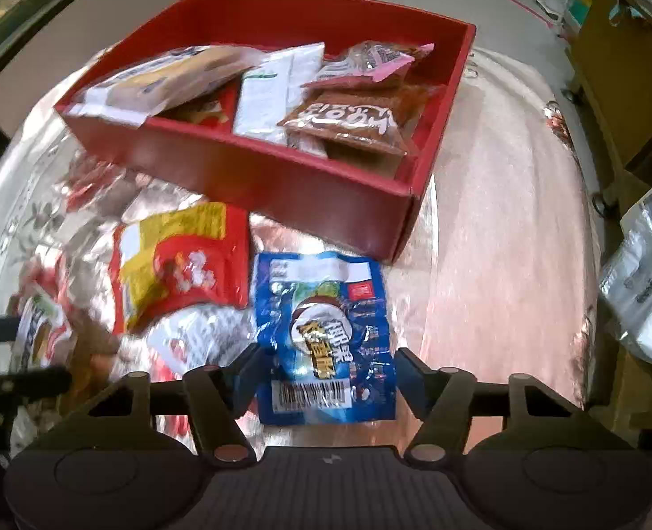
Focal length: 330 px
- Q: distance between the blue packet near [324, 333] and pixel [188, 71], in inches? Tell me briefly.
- Estimated: 7.3 inches.
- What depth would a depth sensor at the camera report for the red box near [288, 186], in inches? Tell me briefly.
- 6.0 inches, roughly.
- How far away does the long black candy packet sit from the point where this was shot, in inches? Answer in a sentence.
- This photo doesn't show any long black candy packet.
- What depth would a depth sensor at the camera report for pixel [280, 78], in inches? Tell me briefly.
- Maybe 8.5 inches.
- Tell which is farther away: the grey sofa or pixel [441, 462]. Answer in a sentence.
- I don't see a grey sofa.
